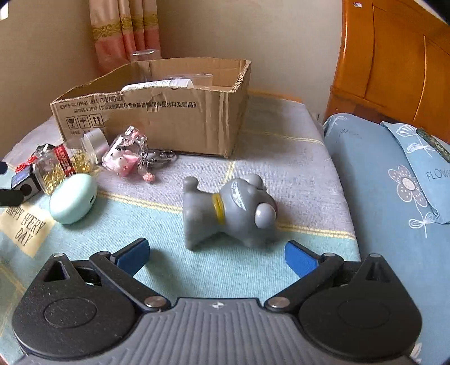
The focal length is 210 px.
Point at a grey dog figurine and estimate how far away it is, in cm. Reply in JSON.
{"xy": [242, 210], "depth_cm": 13.0}
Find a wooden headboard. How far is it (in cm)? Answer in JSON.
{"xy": [374, 77], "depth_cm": 48.7}
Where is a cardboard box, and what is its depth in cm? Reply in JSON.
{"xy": [196, 121], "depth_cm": 19.9}
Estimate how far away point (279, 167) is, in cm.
22.4
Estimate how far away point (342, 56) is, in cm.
49.6
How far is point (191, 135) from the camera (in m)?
0.21
